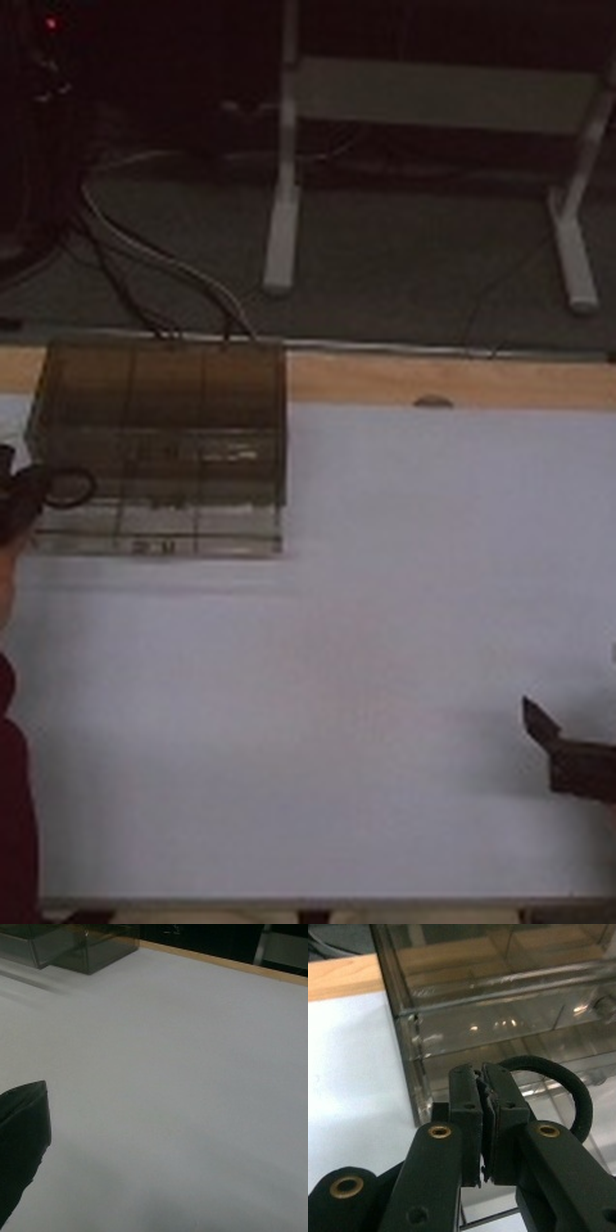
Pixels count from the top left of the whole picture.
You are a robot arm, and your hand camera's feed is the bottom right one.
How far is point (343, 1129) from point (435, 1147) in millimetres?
148

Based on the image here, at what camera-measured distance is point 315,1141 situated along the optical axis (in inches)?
7.27

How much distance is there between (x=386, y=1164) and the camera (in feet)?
0.588

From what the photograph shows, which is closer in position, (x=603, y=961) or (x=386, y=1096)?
(x=603, y=961)

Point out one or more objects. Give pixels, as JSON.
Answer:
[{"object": "clear drawer box", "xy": [537, 1006]}, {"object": "thin black band", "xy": [564, 1083]}]

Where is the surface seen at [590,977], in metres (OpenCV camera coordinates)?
(0.059, -0.046, 0.130)

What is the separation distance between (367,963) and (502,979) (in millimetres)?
259

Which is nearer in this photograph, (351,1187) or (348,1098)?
(351,1187)

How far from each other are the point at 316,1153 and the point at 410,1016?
0.419 ft

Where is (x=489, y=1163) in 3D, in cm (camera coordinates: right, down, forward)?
(0.8, 2.5, 8.2)

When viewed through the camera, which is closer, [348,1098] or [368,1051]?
[348,1098]

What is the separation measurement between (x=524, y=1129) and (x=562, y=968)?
0.089 m

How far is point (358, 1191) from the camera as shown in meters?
0.056

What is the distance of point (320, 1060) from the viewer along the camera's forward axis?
0.221m

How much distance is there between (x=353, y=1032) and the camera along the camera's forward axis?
239mm

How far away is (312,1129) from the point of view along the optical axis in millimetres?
189

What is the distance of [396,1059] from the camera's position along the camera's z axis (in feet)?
0.740

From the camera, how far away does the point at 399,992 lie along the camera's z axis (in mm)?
113
